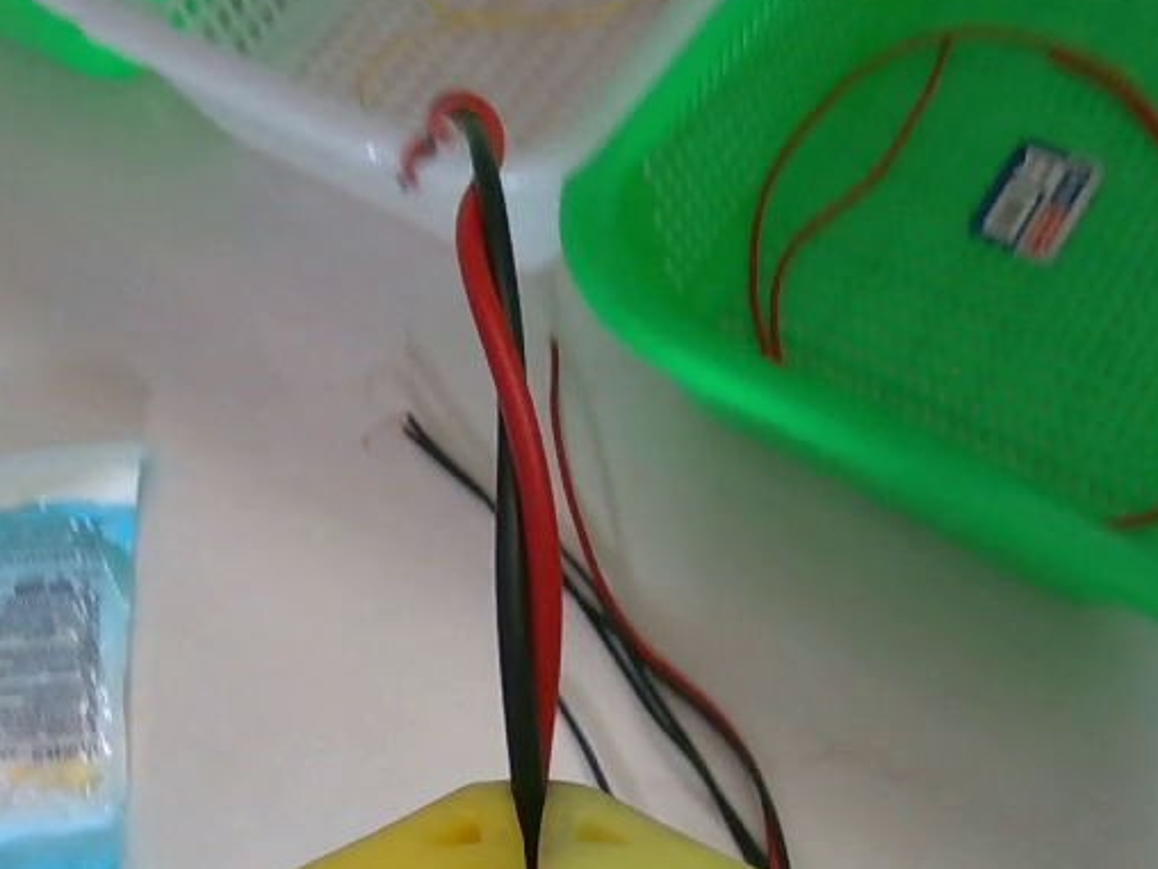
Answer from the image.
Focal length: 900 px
Operator: Measure the width of the little blue-and-white barcode label at pixel (1042, 188) from the image.
Robot: about 3.6 cm
Operator: If I'm looking through this camera, how far away is the little blue-and-white barcode label at pixel (1042, 188)?
Robot: about 36.1 cm
Operator: How far is the little blue-and-white barcode label at pixel (1042, 188) away from the green basket at pixel (1022, 400)?
Robot: about 9.8 cm
